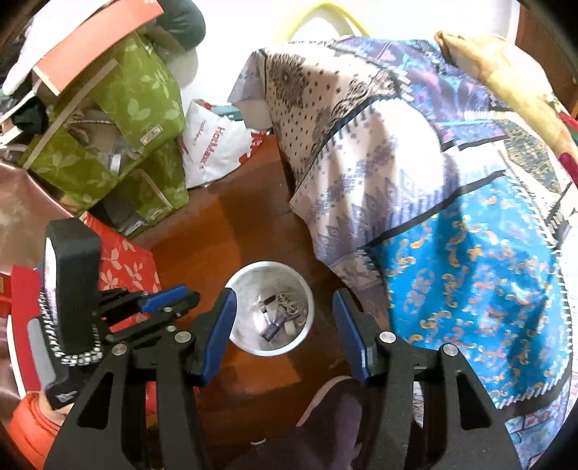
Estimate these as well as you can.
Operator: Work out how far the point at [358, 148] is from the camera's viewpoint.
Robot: roughly 18.6 centimetres
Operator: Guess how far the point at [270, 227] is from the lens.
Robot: roughly 69.4 centimetres
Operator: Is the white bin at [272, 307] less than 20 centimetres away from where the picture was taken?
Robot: no
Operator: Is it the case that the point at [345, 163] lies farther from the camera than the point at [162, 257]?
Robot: no
